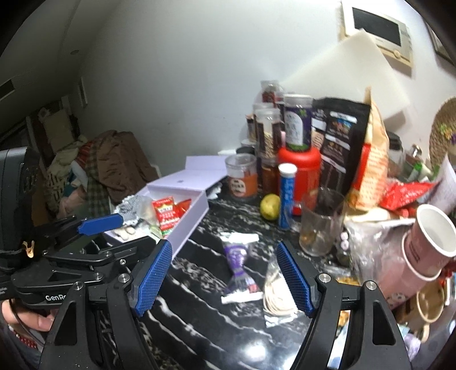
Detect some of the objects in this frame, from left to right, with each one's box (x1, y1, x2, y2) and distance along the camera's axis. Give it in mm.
1. white cardboard box: [137, 156, 226, 258], 621 mm
2. red snack packet: [152, 197, 180, 237], 417 mm
3. red snack packet: [176, 199, 192, 218], 454 mm
4. purple snack packet: [220, 233, 263, 304], 249 mm
5. clear jar with orange label: [225, 154, 258, 201], 438 mm
6. yellow lemon: [260, 194, 280, 221], 381 mm
7. white coiled cable: [263, 270, 298, 316], 223 mm
8. purple canister: [278, 163, 298, 230], 297 mm
9. red plastic jar: [278, 147, 321, 215], 324 mm
10. purple canister: [284, 94, 313, 152], 289 mm
11. clear glass mug: [285, 188, 347, 256], 309 mm
12. black pouch bag: [313, 98, 370, 196], 256 mm

